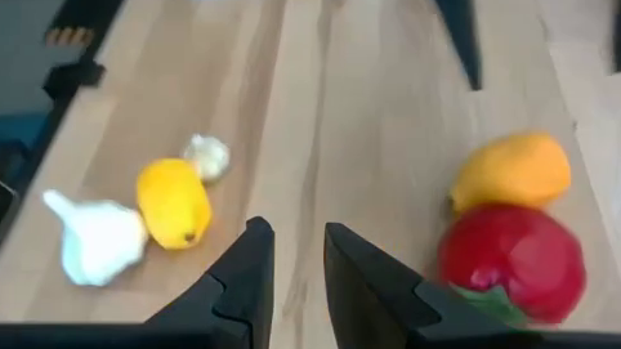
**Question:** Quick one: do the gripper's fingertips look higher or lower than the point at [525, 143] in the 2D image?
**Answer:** The gripper's fingertips are lower in the 2D image.

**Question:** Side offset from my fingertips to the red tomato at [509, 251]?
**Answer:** 11.1 cm to the right, approximately.

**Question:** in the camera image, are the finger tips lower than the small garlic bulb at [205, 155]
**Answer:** Yes.

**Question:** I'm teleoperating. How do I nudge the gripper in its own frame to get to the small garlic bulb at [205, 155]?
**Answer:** It's 5.4 cm to the left, 4.5 cm down and 19.6 cm forward in the gripper's frame.

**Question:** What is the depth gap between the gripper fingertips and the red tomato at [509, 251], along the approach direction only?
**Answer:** Approx. 8.2 cm.

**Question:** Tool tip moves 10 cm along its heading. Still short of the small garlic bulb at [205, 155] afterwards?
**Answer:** Yes.

